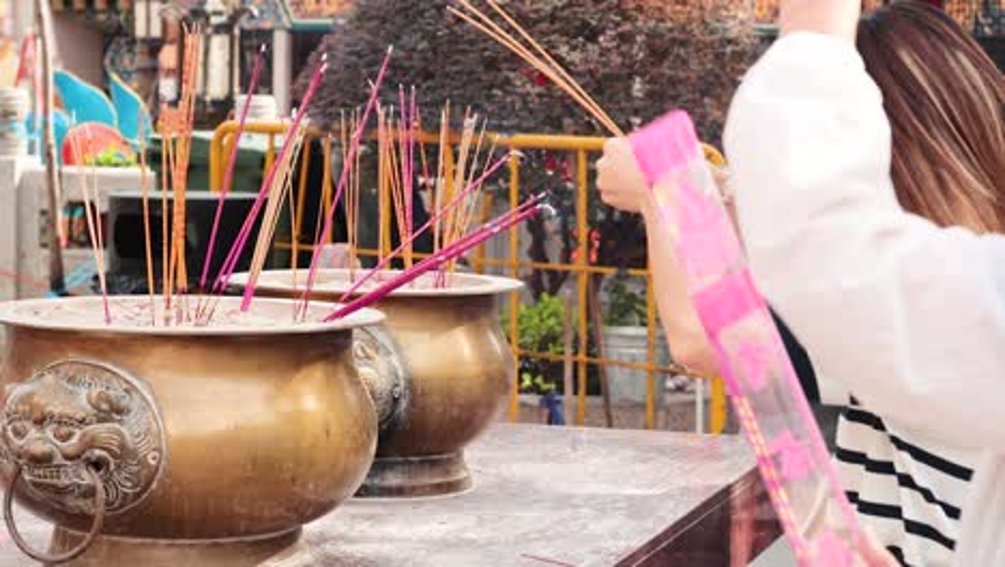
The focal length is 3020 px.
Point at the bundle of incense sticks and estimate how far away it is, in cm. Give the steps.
Pixel: (179, 175)
Opposite edges: (168, 323), (187, 28)
Span in pixels = sqrt((187 - 168)^2 + (323 - 28)^2) = 296 px
Physical span: about 30.8 cm
Distance = focal length * physical span / span in pixels = 3020 * 30.8 / 296 = 314.2 cm
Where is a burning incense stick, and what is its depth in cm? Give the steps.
Pixel: (344, 179)
Opposite edges: (301, 316), (389, 48)
Span in pixels = sqrt((389 - 301)^2 + (316 - 48)^2) = 282 px
Physical span: about 30.9 cm
Distance = focal length * physical span / span in pixels = 3020 * 30.9 / 282 = 330.9 cm
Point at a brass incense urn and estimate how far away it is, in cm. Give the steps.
Pixel: (424, 372)
Opposite edges: (394, 271), (460, 490)
Span in pixels = sqrt((460 - 394)^2 + (490 - 271)^2) = 229 px
Physical span: about 26.4 cm
Distance = focal length * physical span / span in pixels = 3020 * 26.4 / 229 = 348.2 cm
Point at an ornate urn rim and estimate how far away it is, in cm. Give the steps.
Pixel: (409, 291)
Opposite edges: (230, 280), (522, 286)
Span in pixels = sqrt((522 - 230)^2 + (286 - 280)^2) = 292 px
Physical span: about 35.4 cm
Distance = focal length * physical span / span in pixels = 3020 * 35.4 / 292 = 366.1 cm
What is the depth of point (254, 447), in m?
2.95
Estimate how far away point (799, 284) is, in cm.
219.7
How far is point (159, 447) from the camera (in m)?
2.92
